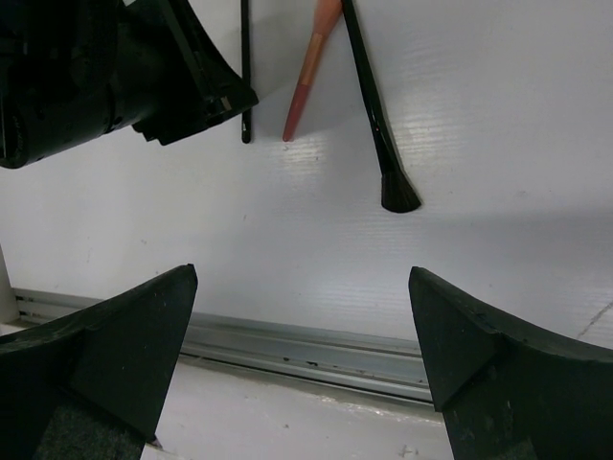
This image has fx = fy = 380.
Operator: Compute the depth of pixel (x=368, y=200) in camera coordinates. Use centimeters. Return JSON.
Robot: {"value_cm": 30.7}
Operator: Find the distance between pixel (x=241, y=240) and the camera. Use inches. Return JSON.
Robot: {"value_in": 14.9}
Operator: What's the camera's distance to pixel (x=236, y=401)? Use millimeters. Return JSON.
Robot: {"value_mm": 420}
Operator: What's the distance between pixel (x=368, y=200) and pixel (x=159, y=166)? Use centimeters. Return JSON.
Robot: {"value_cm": 24.7}
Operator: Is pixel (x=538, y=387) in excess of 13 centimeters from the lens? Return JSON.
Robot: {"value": false}
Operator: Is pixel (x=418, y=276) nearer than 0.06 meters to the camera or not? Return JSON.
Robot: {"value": false}
